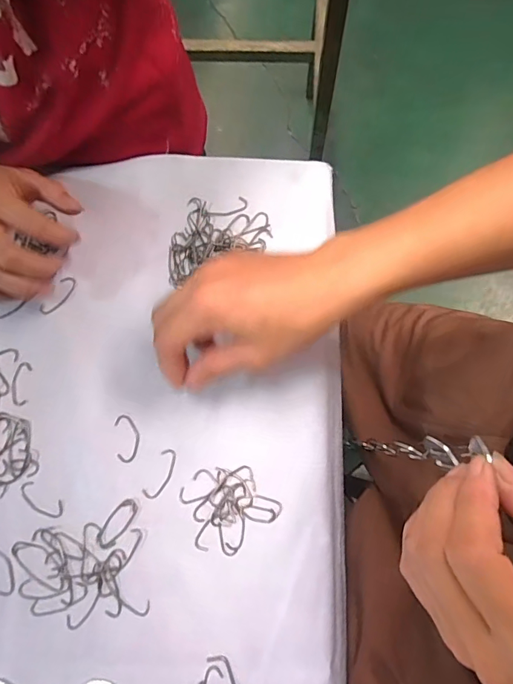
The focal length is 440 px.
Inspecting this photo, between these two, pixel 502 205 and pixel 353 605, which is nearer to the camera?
pixel 502 205

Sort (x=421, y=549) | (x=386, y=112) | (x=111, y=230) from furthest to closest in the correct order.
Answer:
(x=386, y=112), (x=111, y=230), (x=421, y=549)

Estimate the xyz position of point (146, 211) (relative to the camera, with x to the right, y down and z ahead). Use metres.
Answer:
(-0.092, -0.109, 0.366)

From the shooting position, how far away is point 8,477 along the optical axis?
32.3 centimetres

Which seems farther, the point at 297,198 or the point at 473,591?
the point at 297,198

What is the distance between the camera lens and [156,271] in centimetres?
36.3

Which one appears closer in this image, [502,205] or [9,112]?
[502,205]

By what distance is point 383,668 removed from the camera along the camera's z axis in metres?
0.348

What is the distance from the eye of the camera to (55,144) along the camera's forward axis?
13.05 inches

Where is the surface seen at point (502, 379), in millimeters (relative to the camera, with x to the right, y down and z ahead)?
(210, 32, 375)

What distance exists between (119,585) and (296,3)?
1707 millimetres

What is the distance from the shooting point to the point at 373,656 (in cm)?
35.2

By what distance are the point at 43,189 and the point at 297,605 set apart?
0.344 metres

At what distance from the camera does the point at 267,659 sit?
0.950ft

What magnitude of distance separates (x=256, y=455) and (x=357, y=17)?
1634 millimetres

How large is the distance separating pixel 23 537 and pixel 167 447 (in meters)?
0.119

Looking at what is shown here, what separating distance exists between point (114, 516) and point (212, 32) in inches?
61.73

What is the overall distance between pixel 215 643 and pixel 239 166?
35.9cm

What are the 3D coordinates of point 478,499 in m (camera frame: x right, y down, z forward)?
(0.088, 0.062, 0.174)

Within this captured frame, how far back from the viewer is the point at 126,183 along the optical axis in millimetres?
366

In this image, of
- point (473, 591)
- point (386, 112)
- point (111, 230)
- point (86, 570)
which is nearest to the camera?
point (473, 591)

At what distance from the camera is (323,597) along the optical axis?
0.300 metres

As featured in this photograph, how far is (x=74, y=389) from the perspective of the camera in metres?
0.337
